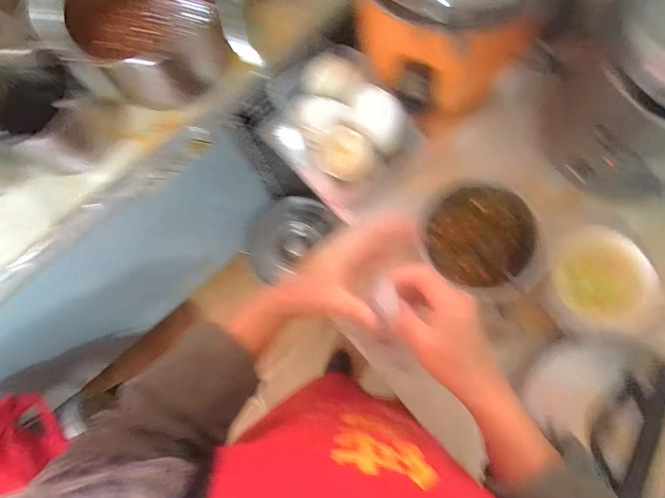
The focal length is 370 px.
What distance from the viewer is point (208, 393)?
35.9cm

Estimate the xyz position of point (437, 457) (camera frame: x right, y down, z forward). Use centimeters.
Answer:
(9.4, 18.5, 33.0)

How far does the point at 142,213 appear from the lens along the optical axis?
3.658 feet

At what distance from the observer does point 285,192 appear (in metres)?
1.154

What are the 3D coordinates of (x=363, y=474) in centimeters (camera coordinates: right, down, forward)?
(2.0, 14.8, 24.5)

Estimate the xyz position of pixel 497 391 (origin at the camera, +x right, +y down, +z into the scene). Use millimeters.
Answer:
(139, 119, 310)

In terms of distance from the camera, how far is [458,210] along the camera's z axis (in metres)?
0.669

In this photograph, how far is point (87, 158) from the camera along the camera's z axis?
29.35 inches

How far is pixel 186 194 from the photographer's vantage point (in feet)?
3.985

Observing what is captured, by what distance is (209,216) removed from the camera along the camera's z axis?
1320mm

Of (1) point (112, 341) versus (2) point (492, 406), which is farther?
(1) point (112, 341)

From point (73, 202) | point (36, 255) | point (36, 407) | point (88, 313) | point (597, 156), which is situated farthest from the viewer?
point (88, 313)

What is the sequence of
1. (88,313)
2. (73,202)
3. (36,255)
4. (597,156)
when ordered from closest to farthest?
1. (597,156)
2. (36,255)
3. (73,202)
4. (88,313)

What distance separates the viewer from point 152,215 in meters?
1.147

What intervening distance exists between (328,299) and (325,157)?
0.395 metres

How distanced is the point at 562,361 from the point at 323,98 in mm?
631

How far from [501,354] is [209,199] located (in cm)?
103.1

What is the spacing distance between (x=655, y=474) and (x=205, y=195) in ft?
4.154

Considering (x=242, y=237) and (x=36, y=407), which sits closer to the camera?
(x=36, y=407)

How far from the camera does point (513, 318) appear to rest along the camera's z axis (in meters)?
0.605

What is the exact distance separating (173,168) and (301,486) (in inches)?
28.50

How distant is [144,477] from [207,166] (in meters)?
1.137
